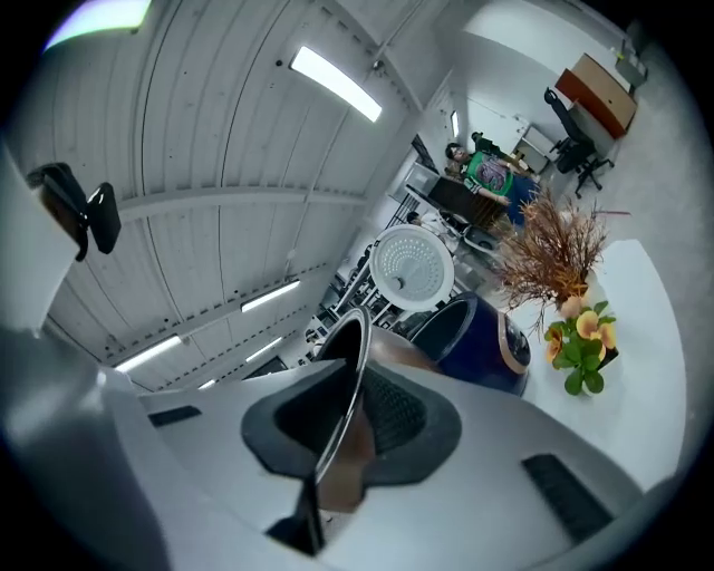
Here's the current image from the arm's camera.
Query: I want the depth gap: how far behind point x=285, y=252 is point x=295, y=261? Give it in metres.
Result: approximately 0.42 meters
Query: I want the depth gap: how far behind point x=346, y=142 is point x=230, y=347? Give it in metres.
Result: approximately 1.33 meters
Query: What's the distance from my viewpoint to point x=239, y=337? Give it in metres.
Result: approximately 3.34 meters
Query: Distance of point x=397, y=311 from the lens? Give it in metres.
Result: approximately 3.37 meters
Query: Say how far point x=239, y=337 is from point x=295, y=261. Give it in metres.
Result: approximately 2.28 meters
